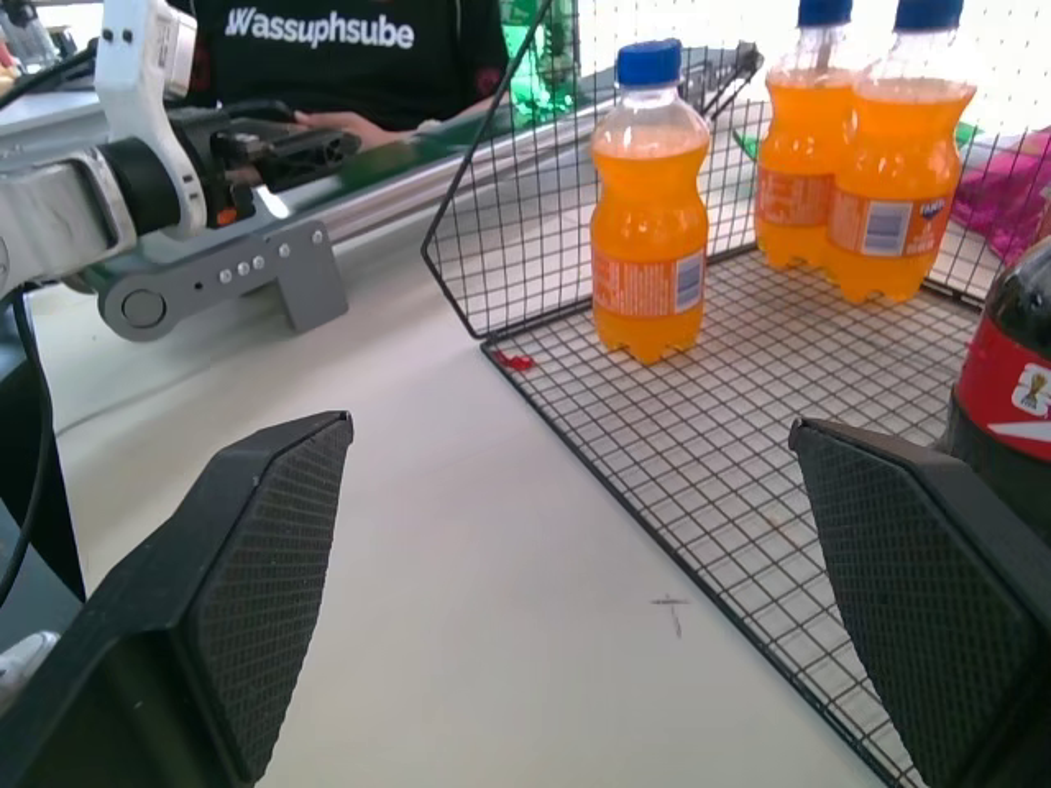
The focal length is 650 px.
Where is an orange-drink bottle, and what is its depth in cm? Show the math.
Position in the image: (651, 143)
Edges: (650, 43), (650, 363)
Size in the image = 363 − 43 = 320 px
Physical size ≈ 15.7 cm
Distance = focal length × physical size / size in the image = 650 × 15.7 / 320 = 31.9 cm
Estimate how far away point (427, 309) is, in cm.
43.9
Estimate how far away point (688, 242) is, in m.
0.32
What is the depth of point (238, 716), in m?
0.06
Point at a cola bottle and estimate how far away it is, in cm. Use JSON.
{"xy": [997, 430], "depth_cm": 20.5}
